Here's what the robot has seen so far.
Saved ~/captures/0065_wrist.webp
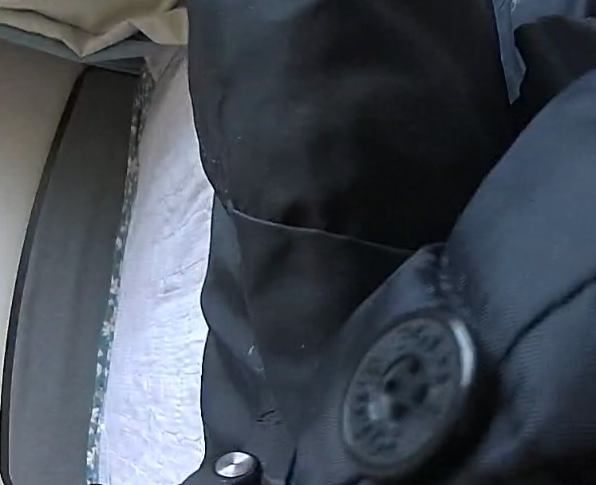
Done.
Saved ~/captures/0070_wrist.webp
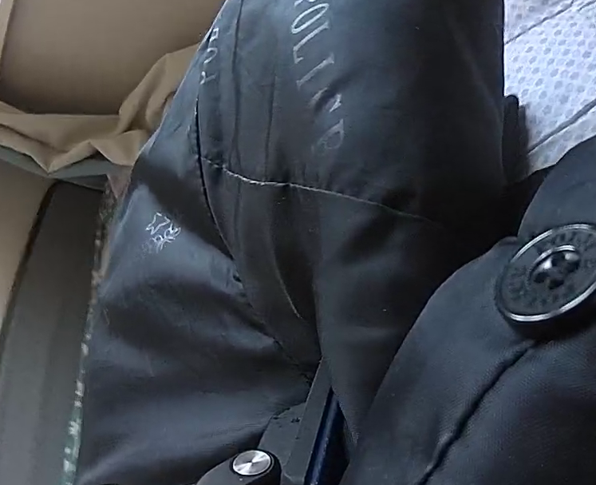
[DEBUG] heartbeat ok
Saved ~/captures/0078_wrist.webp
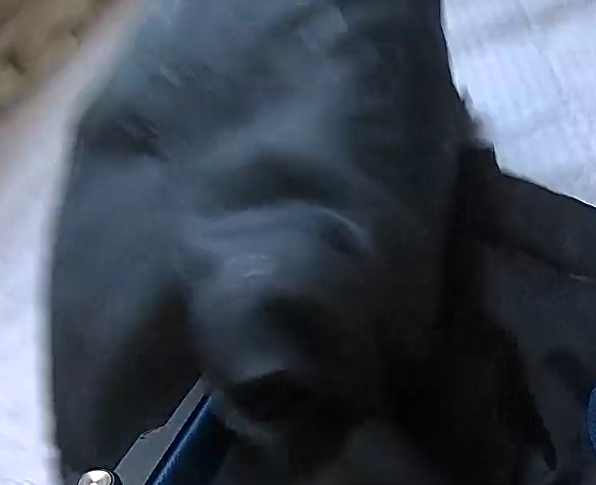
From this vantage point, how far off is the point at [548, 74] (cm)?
The point at [548, 74] sits about 23.9 cm away.
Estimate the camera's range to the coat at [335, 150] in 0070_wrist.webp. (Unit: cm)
Looks like 11.9 cm.
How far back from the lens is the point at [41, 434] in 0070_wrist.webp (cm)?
Around 104.1 cm.
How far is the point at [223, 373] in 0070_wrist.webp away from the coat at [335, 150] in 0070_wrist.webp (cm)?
Around 8.1 cm, point to point.
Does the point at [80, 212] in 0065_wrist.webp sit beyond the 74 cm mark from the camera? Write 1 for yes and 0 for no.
1
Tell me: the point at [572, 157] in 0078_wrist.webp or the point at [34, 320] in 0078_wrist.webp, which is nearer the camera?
That's the point at [572, 157] in 0078_wrist.webp.
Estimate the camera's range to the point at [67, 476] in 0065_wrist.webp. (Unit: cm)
It's 97.1 cm away.
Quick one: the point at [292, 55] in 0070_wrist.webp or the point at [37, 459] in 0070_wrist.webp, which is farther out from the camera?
The point at [37, 459] in 0070_wrist.webp is farther.
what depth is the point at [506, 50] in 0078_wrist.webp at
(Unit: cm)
Close to 26.2 cm.
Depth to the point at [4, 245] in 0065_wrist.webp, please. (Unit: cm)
About 107.1 cm from the camera.
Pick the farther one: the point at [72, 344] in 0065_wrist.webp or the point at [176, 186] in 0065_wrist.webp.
I'd go with the point at [72, 344] in 0065_wrist.webp.
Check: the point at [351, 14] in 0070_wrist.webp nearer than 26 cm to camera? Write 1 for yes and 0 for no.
1
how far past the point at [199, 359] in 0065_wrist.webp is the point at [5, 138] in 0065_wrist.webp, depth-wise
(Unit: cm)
Around 57.7 cm, I think.
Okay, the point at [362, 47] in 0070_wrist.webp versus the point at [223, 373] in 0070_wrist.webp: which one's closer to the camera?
Closer: the point at [362, 47] in 0070_wrist.webp
